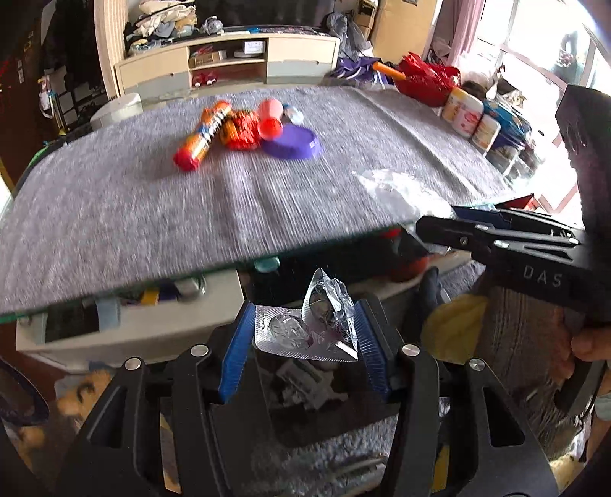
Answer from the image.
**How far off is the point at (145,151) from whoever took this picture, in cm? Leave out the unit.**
25.3

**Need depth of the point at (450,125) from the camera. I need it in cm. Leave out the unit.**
45.3

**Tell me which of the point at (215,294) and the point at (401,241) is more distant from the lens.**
point at (401,241)

